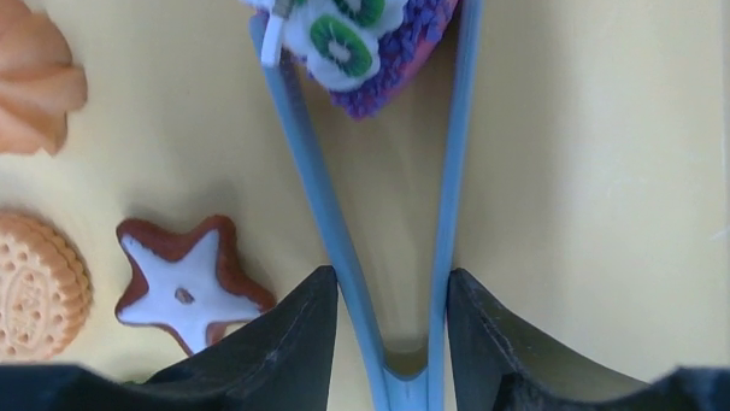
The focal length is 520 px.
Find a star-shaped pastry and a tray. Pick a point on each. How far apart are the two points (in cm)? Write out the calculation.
Star-shaped pastry: pixel (193, 294), depth: about 14.9 cm
Tray: pixel (622, 228), depth: about 14.1 cm
Gap across the image: about 12.1 cm
Depth gap = 14.9 - 14.1 = 0.8 cm
Total distance = sqrt(gap across the image^2 + depth gap^2) = sqrt(12.1^2 + 0.8^2) = 12.1 cm
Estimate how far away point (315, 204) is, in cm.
14.2
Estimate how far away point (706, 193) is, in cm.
13.6
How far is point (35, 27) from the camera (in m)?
0.135
